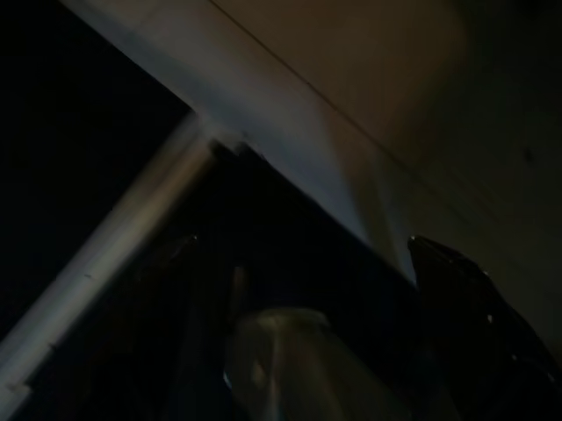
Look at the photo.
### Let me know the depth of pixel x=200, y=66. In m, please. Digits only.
0.585

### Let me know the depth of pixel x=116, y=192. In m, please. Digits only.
0.540

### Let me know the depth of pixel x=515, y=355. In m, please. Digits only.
0.067

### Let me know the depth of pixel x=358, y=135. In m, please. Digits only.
0.682

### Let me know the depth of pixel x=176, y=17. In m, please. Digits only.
0.579

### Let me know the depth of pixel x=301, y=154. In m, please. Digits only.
0.629

